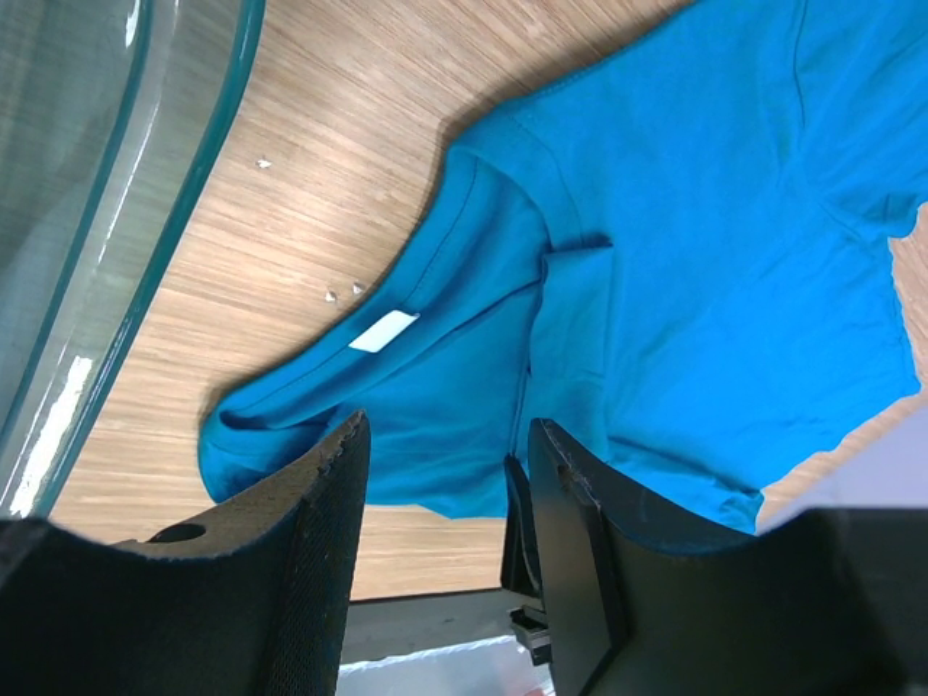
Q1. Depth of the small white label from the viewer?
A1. Estimated at 0.238m.

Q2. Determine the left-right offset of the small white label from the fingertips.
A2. I'd say 0.030m to the left.

